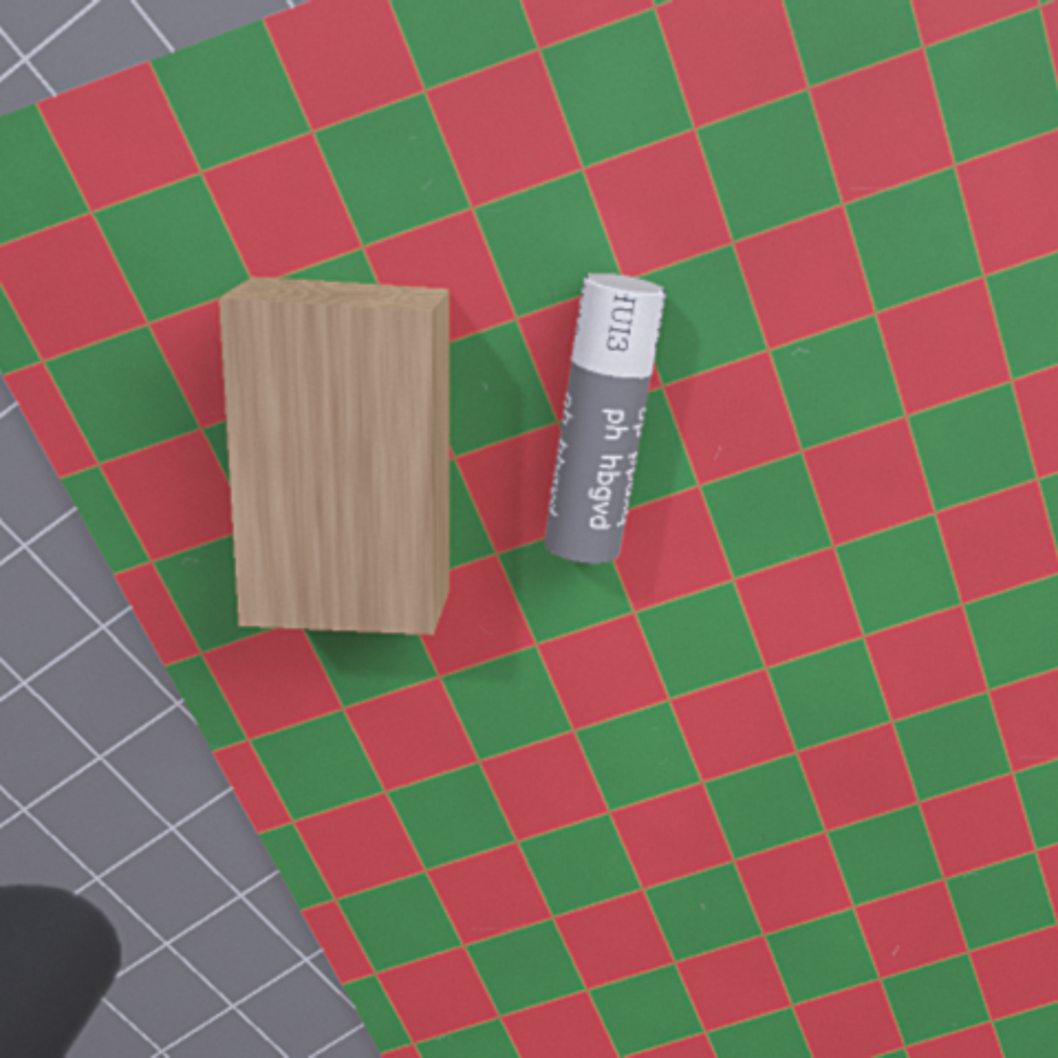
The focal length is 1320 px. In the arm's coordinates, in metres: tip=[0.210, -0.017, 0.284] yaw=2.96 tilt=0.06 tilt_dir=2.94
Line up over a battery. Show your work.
Battery: at (602, 417)
Going straight down, the gripper lands at: (675, 339)
Gap right in the picture ≈ -0.017 m
Gap up in the picture ≈ -0.013 m
Picture right, in the arm's axes = (cos(yaw), sin(yaw)) = (cos(2.96), sin(2.96)) = (-0.984, 0.181)
Picture up, in the arm's axes = (-sin(yaw), cos(yaw)) = (-0.181, -0.984)
Move = gap right × picture right + gap up × picture up = -0.017 × (-0.984, 0.181) + (-0.013) × (-0.181, -0.984) = (0.019, 0.010) m
Goal = tip + move = (0.210, -0.017) + (0.019, 0.010) = (0.229, -0.007) m
Length of the move = √(0.019² + 0.010²) = 0.021 m
Lined up already (within 0.02 m)? 0.021 ≥ 0.02, so no
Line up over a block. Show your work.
Block: at (338, 452)
Going straight down, the gripper lands at: (675, 339)
Gap right in the picture ≈ -0.075 m
Gap up in the picture ≈ -0.020 m
Picture right, in the arm's axes = (cos(yaw), sin(yaw)) = (cos(2.96), sin(2.96)) = (-0.984, 0.181)
Picture up, in the arm's axes = (-sin(yaw), cos(yaw)) = (-0.181, -0.984)
Move = gap right × picture right + gap up × picture up = -0.075 × (-0.984, 0.181) + (-0.020) × (-0.181, -0.984) = (0.077, 0.006) m
Goal = tip + move = (0.210, -0.017) + (0.077, 0.006) = (0.287, -0.011) m
Length of the move = √(0.077² + 0.006²) = 0.077 m
Lined up already (within 0.02 m)? 0.077 ≥ 0.02, so no
